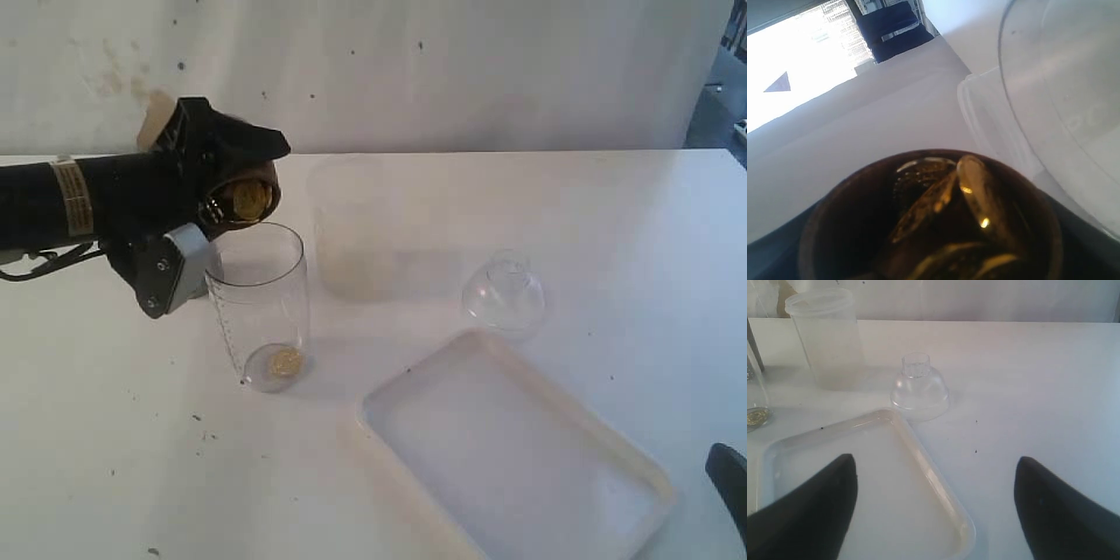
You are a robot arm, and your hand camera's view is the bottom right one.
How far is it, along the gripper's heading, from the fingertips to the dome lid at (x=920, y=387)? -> roughly 0.275m
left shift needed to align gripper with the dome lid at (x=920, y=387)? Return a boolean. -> true
